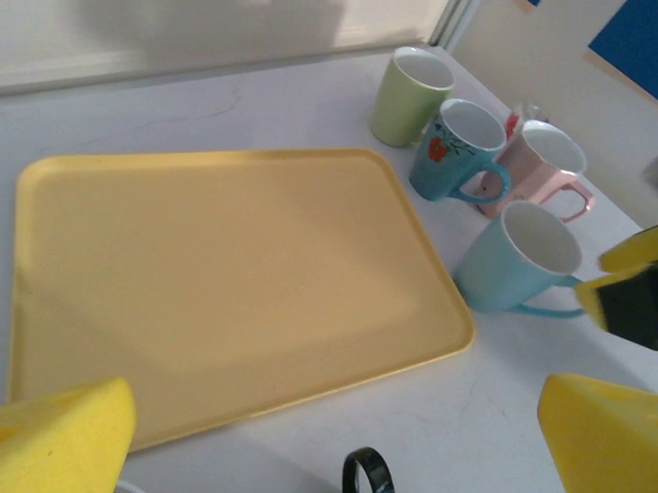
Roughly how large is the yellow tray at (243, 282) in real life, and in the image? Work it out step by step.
Physical span ≈ 38.8 cm
Edge pixels: (13, 305), (458, 292)
Span in the image = sqrt((458 - 13)^2 + (305 - 292)^2) = 445 px
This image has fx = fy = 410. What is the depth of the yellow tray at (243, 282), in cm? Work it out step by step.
Distance from the camera = focal length * physical span / span in the image = 410 * 38.8 / 445 = 35.7 cm
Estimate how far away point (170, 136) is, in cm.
44.1
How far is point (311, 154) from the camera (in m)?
0.479
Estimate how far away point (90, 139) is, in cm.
40.8
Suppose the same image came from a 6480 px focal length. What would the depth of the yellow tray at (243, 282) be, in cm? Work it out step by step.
Distance from the camera = focal length * physical span / span in the image = 6480 * 38.8 / 445 = 565.0 cm
